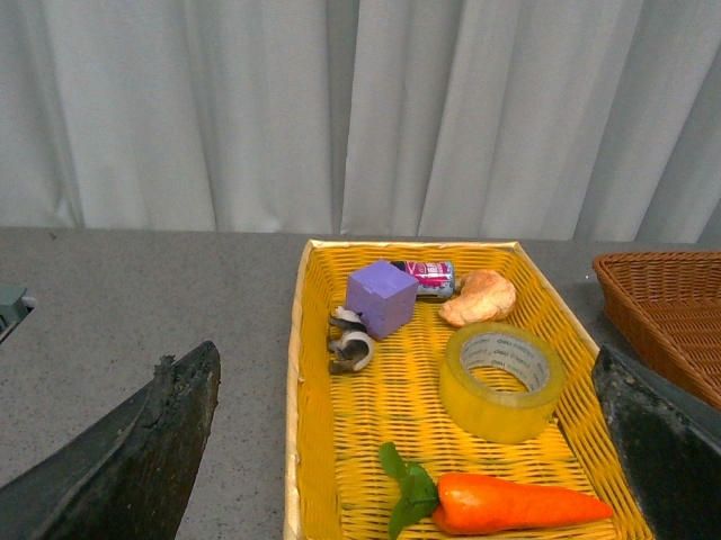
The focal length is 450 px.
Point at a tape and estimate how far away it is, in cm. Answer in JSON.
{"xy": [501, 416], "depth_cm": 38.3}
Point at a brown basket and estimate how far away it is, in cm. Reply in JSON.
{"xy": [661, 295], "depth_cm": 59.7}
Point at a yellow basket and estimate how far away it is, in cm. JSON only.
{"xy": [341, 495], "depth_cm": 34.7}
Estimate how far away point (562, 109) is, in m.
0.635
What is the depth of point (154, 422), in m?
0.073
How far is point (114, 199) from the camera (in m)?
0.676
